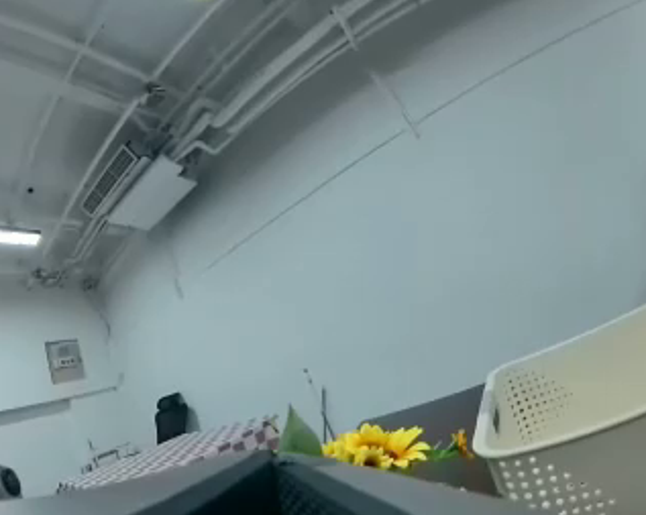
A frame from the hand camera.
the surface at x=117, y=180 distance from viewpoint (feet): 7.2
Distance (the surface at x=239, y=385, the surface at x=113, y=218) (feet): 6.5
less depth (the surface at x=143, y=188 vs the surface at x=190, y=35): surface at x=190, y=35
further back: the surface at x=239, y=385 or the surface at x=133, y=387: surface at x=133, y=387
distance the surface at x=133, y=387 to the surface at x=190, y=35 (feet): 12.5
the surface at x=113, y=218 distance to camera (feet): 8.2
